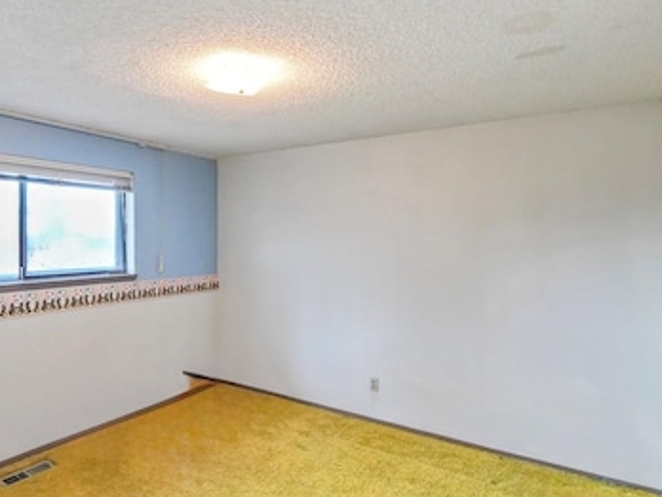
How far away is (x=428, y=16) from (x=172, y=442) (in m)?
3.00

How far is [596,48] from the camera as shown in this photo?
221 centimetres

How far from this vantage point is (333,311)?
160 inches

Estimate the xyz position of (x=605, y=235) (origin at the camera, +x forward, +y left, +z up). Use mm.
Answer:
(3186, -1586, 77)

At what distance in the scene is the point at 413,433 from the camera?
12.1 feet

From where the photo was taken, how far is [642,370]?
10.2 feet

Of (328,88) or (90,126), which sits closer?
(328,88)

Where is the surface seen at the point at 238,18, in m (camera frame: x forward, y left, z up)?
(1.66, 0.34, 0.82)

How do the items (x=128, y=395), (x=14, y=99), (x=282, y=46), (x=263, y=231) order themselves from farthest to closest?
(x=263, y=231), (x=128, y=395), (x=14, y=99), (x=282, y=46)

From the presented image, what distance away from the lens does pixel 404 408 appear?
376 centimetres

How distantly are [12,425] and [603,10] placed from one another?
366cm

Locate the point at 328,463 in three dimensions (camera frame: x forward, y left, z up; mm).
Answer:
(3083, 51, -1385)

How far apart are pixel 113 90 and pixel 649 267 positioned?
3180mm

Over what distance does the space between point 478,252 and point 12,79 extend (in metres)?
3.04

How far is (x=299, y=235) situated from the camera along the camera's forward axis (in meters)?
4.19

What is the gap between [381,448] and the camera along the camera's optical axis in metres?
3.38

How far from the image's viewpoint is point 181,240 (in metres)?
4.20

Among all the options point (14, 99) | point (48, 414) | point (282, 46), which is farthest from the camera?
point (48, 414)

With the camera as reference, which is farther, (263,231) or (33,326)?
(263,231)

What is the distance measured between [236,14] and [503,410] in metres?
3.01

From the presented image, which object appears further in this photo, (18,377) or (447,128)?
(447,128)

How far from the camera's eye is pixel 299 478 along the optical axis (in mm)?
2853

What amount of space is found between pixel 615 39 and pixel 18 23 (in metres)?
2.31
